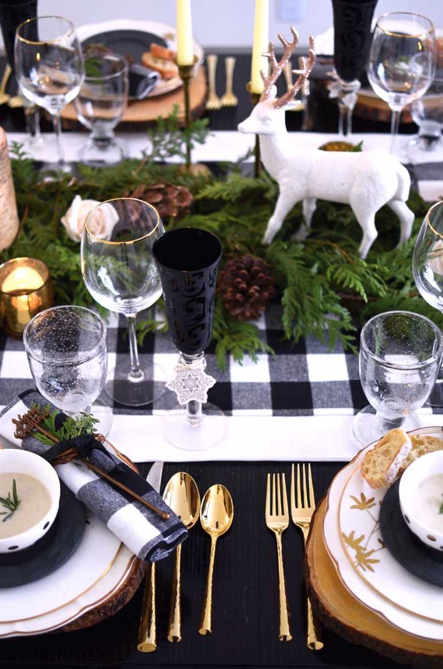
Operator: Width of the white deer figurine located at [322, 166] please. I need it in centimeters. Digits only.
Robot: 17.4
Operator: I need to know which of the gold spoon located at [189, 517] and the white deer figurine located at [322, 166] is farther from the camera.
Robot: white deer figurine
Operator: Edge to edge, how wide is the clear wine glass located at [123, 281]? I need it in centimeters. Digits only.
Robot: 8.0
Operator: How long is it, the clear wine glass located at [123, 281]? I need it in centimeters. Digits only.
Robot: 22.0
